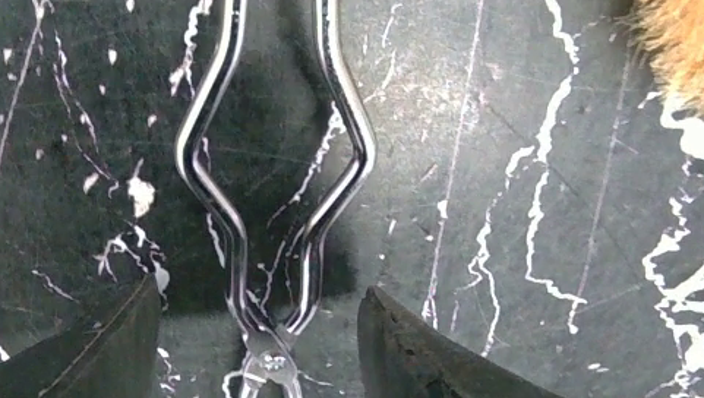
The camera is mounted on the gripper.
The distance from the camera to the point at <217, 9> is 12 cm.
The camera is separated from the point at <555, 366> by 19 cm.
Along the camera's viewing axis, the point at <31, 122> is 12 cm out.
